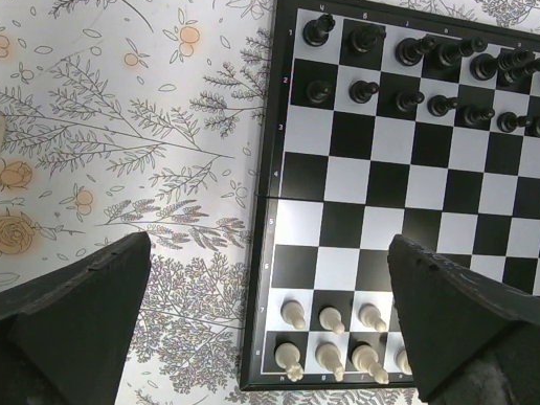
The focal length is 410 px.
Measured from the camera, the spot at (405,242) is 5.2 in away.
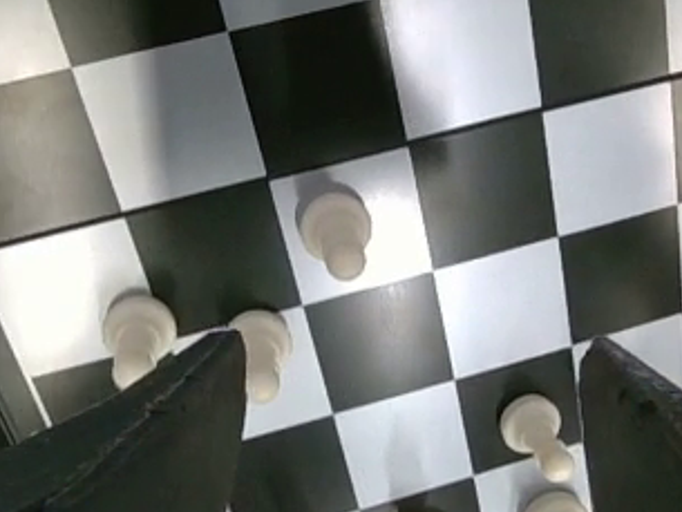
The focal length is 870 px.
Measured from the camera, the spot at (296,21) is 7.0 in away.
